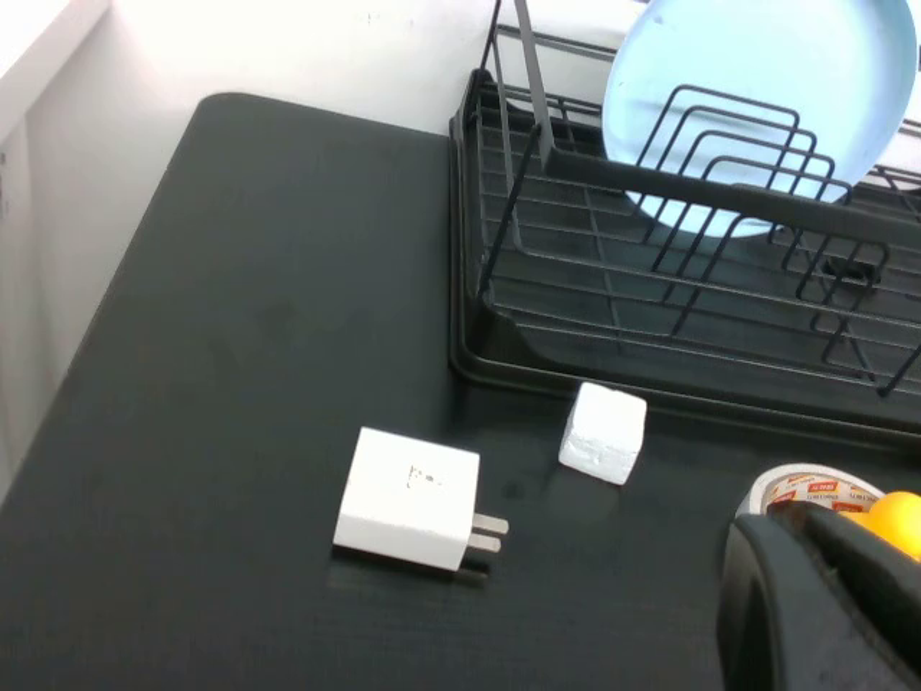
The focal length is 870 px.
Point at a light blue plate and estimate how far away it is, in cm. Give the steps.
Location: (836, 61)
Endpoints: (605, 100), (908, 100)
Size in pixels = 908 - 605 = 303 px
True size ≈ 19.0 cm
Depth = focal length × true size / size in pixels = 870 × 19.0 / 303 = 54.6 cm
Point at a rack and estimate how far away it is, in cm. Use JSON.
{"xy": [792, 323], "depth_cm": 56.4}
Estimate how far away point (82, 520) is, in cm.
34.7
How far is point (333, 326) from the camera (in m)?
0.476
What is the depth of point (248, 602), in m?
0.335
